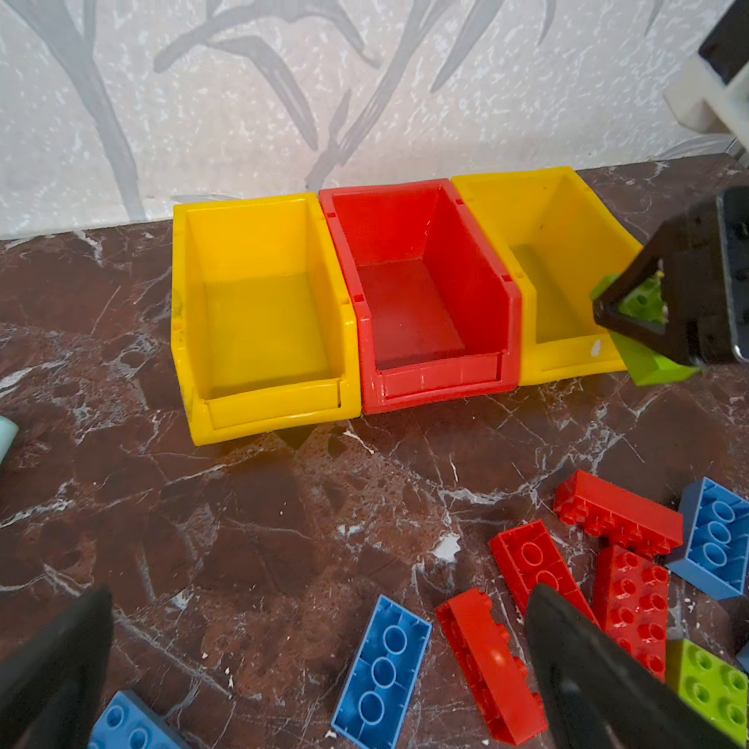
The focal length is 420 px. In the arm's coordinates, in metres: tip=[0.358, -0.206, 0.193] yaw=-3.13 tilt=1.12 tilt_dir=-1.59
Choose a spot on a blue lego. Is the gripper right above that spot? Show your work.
Blue lego: at (383, 668)
Where the gripper would land: (302, 671)
Gap right in the picture ≈ 0.044 m
Gap up in the picture ≈ -0.001 m
Picture right, in the arm's axes = (cos(yaw), sin(yaw)) = (cos(-3.13), sin(-3.13)) = (-1.000, -0.012)
Picture up, in the arm's axes = (-sin(yaw), cos(yaw)) = (0.012, -1.000)
Move = gap right × picture right + gap up × picture up = 0.044 × (-1.000, -0.012) + (-0.001) × (0.012, -1.000) = (-0.044, 0.000) m
Target = tip + move = (0.358, -0.206) + (-0.044, 0.000) = (0.314, -0.206) m
Distance to move = √((-0.044)² + 0.000²) = 0.044 m
Lined up (within 0.02 m)? 0.044 ≥ 0.02, so no
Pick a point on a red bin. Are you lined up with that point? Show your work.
Red bin: at (421, 291)
Where the gripper would land: (302, 671)
Gap right in the picture ≈ 0.109 m
Gap up in the picture ≈ 0.281 m
Picture right, in the arm's axes = (cos(yaw), sin(yaw)) = (cos(-3.13), sin(-3.13)) = (-1.000, -0.012)
Picture up, in the arm's axes = (-sin(yaw), cos(yaw)) = (0.012, -1.000)
Move = gap right × picture right + gap up × picture up = 0.109 × (-1.000, -0.012) + 0.281 × (0.012, -1.000) = (-0.106, -0.282) m
Target = tip + move = (0.358, -0.206) + (-0.106, -0.282) = (0.252, -0.488) m
Distance to move = √((-0.106)² + (-0.282)²) = 0.301 m
Lined up (within 0.02 m)? 0.301 ≥ 0.02, so no
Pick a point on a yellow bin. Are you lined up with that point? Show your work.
Yellow bin: at (266, 318)
Where the gripper would land: (302, 671)
Gap right in the picture ≈ -0.035 m
Gap up in the picture ≈ 0.248 m
Picture right, in the arm's axes = (cos(yaw), sin(yaw)) = (cos(-3.13), sin(-3.13)) = (-1.000, -0.012)
Picture up, in the arm's axes = (-sin(yaw), cos(yaw)) = (0.012, -1.000)
Move = gap right × picture right + gap up × picture up = -0.035 × (-1.000, -0.012) + 0.248 × (0.012, -1.000) = (0.038, -0.248) m
Target = tip + move = (0.358, -0.206) + (0.038, -0.248) = (0.396, -0.454) m
Distance to move = √(0.038² + (-0.248)²) = 0.251 m
Lined up (within 0.02 m)? 0.251 ≥ 0.02, so no
